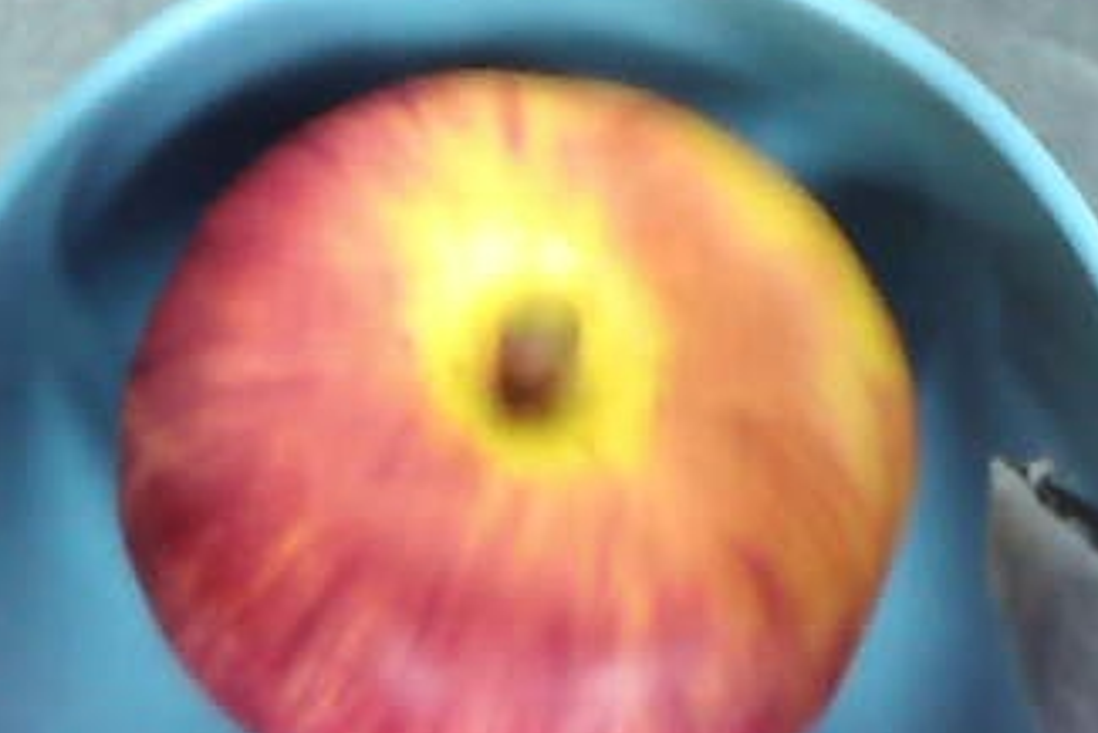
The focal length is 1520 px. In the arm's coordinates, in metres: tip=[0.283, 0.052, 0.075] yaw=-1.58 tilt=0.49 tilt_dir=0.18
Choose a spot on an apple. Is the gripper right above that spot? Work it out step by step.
Apple: at (521, 457)
Spot straight below the gripper: (485, 508)
Offset right in the picture ≈ 0.003 m
Offset up in the picture ≈ 0.005 m
Picture right, in the arm's axes = (cos(yaw), sin(yaw)) = (cos(-1.58), sin(-1.58)) = (-0.009, -1.000)
Picture up, in the arm's axes = (-sin(yaw), cos(yaw)) = (1.000, -0.009)
Move = offset right × picture right + offset up × picture up = 0.003 × (-0.009, -1.000) + 0.005 × (1.000, -0.009) = (0.005, -0.003) m
New position = tip + move = (0.283, 0.052) + (0.005, -0.003) = (0.288, 0.049) m
Distance to move = √(0.005² + (-0.003)²) = 0.006 m
Lined up (within 0.02 m)? 0.006 < 0.02, so yes
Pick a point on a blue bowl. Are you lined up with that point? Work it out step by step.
Blue bowl: at (52, 322)
Spot straight below the gripper: (485, 508)
Offset right in the picture ≈ -0.047 m
Offset up in the picture ≈ 0.017 m
Picture right, in the arm's axes = (cos(yaw), sin(yaw)) = (cos(-1.58), sin(-1.58)) = (-0.009, -1.000)
Picture up, in the arm's axes = (-sin(yaw), cos(yaw)) = (1.000, -0.009)
Move = offset right × picture right + offset up × picture up = -0.047 × (-0.009, -1.000) + 0.017 × (1.000, -0.009) = (0.017, 0.047) m
New position = tip + move = (0.283, 0.052) + (0.017, 0.047) = (0.300, 0.099) m
Distance to move = √(0.017² + 0.047²) = 0.050 m
Lined up (within 0.02 m)? 0.050 ≥ 0.02, so no
